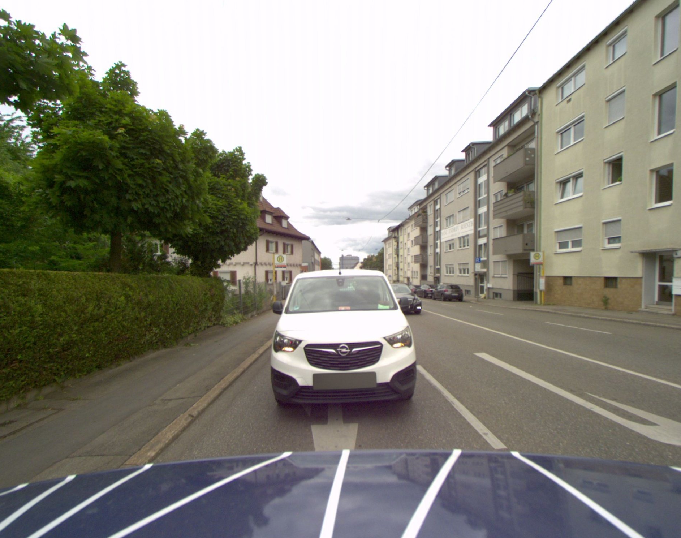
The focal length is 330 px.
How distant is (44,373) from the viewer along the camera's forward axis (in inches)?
166

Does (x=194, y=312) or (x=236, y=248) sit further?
(x=236, y=248)

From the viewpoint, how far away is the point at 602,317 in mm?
13721

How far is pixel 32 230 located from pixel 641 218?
21.9m

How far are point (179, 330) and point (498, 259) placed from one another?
24.8m

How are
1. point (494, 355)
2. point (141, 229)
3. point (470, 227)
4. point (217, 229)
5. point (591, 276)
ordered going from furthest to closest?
point (470, 227)
point (591, 276)
point (217, 229)
point (494, 355)
point (141, 229)

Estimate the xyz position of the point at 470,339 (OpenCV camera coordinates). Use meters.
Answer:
(3.59, 1.95, 8.89)

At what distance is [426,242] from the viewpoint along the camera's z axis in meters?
46.3

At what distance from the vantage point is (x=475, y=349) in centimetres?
766

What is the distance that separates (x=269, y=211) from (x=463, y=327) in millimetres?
24647

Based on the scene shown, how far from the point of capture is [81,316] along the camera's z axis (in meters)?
4.74

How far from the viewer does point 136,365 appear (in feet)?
20.6

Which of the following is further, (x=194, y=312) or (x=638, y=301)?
(x=638, y=301)

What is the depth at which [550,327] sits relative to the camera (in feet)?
36.7

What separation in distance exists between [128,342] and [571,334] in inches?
446

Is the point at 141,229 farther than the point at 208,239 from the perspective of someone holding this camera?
No

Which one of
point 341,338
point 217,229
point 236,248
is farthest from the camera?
point 236,248

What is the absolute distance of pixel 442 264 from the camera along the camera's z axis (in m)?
40.2

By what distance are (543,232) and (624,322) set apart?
31.6 ft

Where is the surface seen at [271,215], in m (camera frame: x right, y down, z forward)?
(-6.68, -5.14, 32.39)

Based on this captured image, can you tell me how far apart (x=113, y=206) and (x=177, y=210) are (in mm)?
1016

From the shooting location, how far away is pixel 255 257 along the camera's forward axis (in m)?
29.2

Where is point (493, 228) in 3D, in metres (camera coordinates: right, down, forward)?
(12.66, -3.25, 27.18)
